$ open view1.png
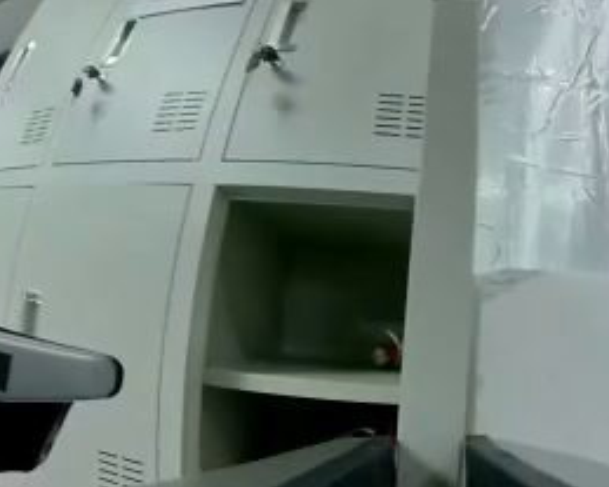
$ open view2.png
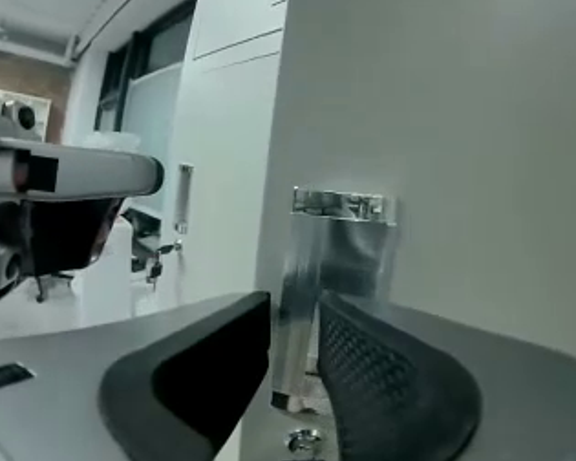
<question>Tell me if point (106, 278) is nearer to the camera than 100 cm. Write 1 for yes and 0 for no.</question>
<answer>0</answer>
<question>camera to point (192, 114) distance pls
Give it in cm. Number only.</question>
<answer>38.7</answer>
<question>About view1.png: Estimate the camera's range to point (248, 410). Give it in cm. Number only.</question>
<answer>52.4</answer>
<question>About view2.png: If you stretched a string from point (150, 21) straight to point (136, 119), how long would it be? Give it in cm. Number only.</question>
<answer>102.3</answer>
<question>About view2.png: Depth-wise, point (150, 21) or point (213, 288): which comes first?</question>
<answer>point (213, 288)</answer>
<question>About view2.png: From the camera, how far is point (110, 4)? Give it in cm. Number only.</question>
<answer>190.4</answer>
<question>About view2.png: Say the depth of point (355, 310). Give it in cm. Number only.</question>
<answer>9.8</answer>
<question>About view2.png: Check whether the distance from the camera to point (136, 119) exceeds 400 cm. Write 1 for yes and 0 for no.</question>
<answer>0</answer>
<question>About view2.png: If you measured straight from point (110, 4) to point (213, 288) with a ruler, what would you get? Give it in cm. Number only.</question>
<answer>323.3</answer>
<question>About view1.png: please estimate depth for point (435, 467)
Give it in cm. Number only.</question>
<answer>9.8</answer>
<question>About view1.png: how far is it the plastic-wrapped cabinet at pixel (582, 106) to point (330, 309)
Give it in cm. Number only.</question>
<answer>57.4</answer>
